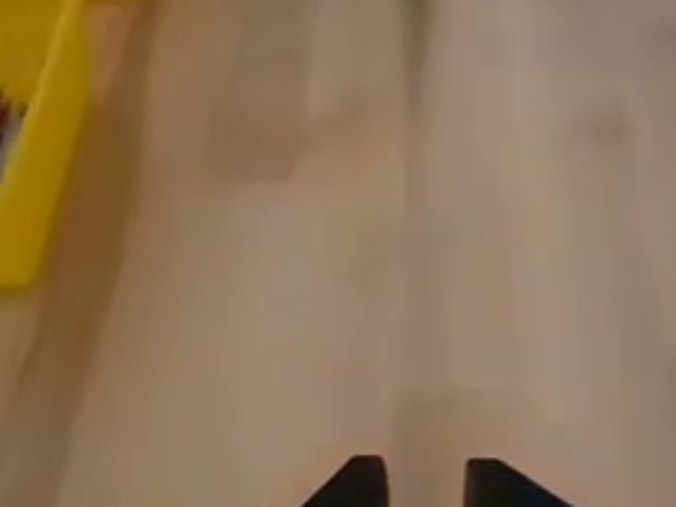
From the lens, the point at (554, 154) is about 0.38 m away.
The camera's distance to the point at (85, 134) comes out to 0.41 m.
Checking the point at (186, 410) against the point at (28, 12), the farther from the camera turns out to be the point at (28, 12).
The vector from the point at (502, 197) to the point at (276, 282) has a length of 0.10 m.
The depth of the point at (276, 282) is 0.34 m.
From the lens, the point at (336, 500) is about 0.09 m away.
The camera's distance to the point at (502, 197) comes out to 0.36 m.
The estimated distance from the point at (336, 500) to the point at (186, 410) is 0.22 m.
